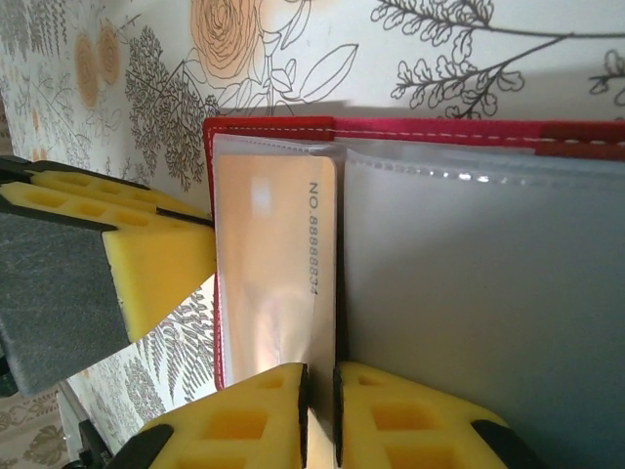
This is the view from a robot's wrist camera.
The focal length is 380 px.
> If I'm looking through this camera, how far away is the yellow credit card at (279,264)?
9.7 centimeters
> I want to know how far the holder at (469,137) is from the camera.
6.6 centimeters
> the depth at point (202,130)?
13.5 centimeters
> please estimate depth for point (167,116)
15.3 centimeters
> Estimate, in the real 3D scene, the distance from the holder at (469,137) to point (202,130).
9.8 centimeters
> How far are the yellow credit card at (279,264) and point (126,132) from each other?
13.8 centimeters
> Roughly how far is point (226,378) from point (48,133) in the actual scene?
29.5 centimeters
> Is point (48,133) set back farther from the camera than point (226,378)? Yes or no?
yes
